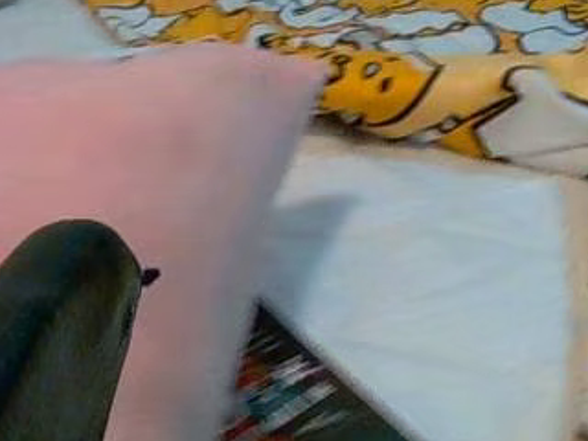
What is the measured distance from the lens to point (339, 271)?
43.8cm

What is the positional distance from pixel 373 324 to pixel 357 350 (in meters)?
0.023

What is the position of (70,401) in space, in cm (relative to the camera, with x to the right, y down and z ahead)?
(-2.3, 1.9, 8.0)

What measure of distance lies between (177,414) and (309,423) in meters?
0.113

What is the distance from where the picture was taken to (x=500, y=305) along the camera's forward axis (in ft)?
1.303

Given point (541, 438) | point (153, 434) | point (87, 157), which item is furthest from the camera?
point (541, 438)

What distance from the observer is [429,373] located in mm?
356

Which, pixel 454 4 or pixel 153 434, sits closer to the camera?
pixel 153 434

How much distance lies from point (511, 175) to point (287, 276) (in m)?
0.189

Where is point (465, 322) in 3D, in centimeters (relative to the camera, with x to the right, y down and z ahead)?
(8.9, 5.3, 38.7)

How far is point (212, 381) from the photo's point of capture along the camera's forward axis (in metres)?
0.245

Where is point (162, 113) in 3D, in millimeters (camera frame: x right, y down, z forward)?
(-54, -44, 307)

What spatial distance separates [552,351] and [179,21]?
2.284 feet

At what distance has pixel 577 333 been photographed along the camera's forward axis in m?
0.362

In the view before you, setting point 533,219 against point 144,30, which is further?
point 144,30

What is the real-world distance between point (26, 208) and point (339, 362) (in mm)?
182

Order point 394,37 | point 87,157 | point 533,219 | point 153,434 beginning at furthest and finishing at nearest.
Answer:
point 394,37, point 533,219, point 87,157, point 153,434

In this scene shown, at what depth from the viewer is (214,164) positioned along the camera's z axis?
306mm

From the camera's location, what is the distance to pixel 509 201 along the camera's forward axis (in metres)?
0.492

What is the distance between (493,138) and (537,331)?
0.644ft

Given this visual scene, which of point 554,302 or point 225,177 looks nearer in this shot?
point 225,177

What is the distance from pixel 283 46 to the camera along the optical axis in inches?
28.82

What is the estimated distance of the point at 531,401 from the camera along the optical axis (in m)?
0.335
